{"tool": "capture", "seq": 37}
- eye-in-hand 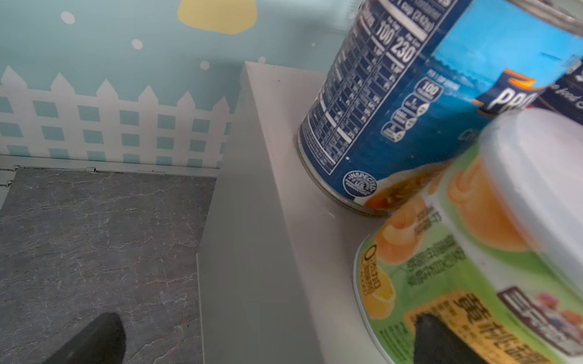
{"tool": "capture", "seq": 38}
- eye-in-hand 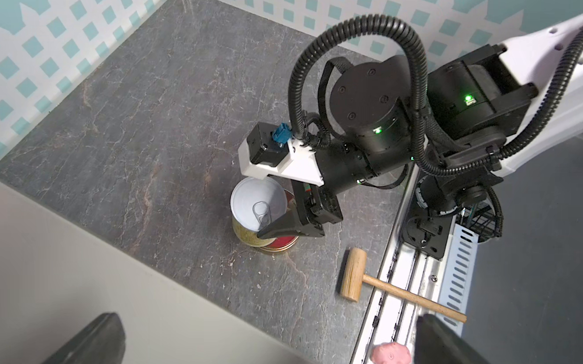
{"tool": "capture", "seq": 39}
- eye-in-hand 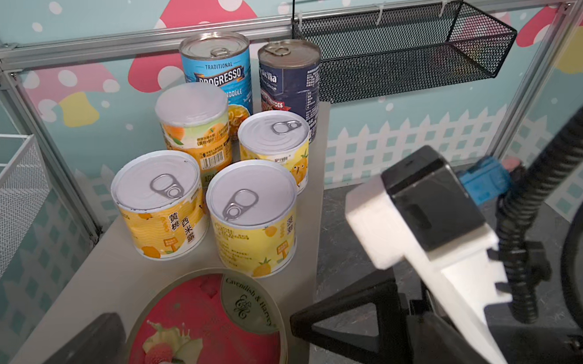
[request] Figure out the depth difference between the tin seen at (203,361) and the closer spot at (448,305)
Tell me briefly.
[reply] Approximately 39 millimetres.
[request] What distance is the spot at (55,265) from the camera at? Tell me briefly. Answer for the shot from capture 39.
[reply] Looks like 596 millimetres.
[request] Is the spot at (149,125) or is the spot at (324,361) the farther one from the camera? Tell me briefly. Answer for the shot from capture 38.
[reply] My answer is the spot at (149,125).
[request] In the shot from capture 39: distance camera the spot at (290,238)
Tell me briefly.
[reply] I'd say 251 millimetres.
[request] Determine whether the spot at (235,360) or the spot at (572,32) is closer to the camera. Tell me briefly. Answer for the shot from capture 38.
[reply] The spot at (235,360) is in front.
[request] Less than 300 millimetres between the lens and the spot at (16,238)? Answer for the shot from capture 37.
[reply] no
